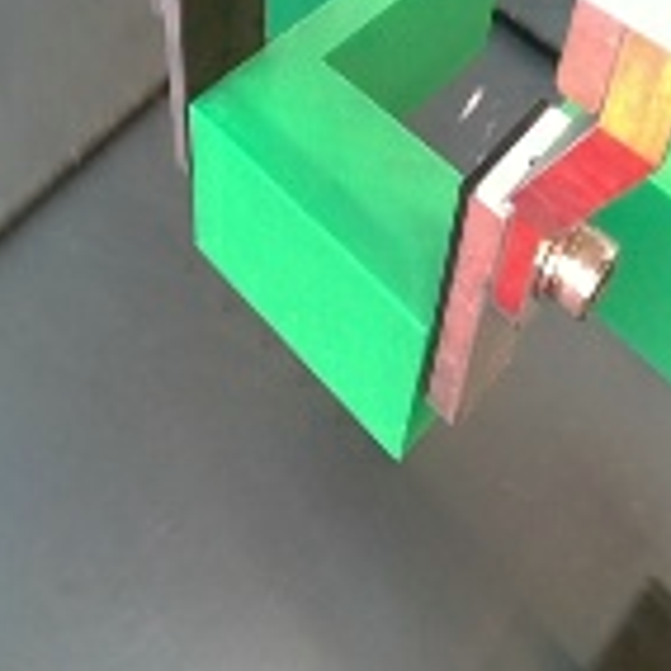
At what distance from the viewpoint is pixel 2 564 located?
0.877 feet

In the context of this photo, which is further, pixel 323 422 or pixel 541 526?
pixel 323 422

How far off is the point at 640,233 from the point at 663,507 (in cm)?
12.7

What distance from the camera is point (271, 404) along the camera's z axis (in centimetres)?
29.0

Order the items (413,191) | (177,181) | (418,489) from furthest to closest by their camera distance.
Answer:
(177,181) → (418,489) → (413,191)

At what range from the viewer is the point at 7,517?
27.6cm

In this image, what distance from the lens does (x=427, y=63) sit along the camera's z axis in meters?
0.202

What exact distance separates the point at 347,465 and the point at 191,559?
0.063 metres

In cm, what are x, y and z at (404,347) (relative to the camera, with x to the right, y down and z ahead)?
(1.2, 0.2, 13.7)

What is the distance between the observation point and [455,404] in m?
0.135

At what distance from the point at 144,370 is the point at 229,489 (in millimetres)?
57

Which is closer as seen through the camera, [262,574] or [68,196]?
[262,574]

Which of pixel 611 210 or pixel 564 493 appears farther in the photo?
pixel 564 493

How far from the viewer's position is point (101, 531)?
27.1 cm

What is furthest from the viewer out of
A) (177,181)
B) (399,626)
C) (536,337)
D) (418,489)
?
(177,181)

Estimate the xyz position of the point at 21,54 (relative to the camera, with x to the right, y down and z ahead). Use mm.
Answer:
(-142, -96, 331)

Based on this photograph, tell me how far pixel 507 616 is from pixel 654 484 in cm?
6.5

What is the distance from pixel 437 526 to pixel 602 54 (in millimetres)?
182

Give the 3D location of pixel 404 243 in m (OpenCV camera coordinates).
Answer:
(0.013, -0.013, 0.142)

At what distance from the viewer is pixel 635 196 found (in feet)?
0.527

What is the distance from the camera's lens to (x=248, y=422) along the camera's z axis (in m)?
0.287

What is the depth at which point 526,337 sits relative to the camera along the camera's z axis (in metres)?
0.296

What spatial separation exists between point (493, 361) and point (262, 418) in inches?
6.41
